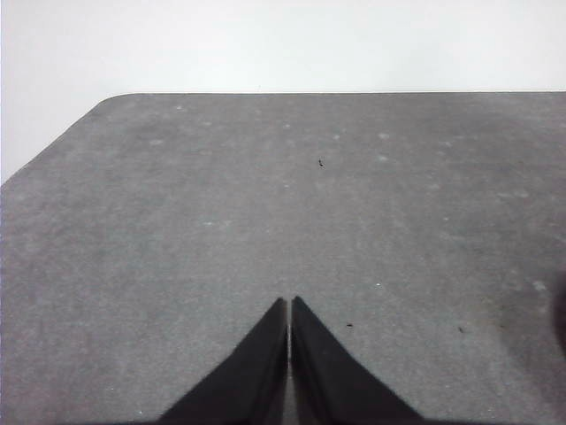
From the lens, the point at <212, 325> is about 0.27 m away.
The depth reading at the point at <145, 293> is 0.29 m.
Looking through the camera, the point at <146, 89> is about 0.69 m away.
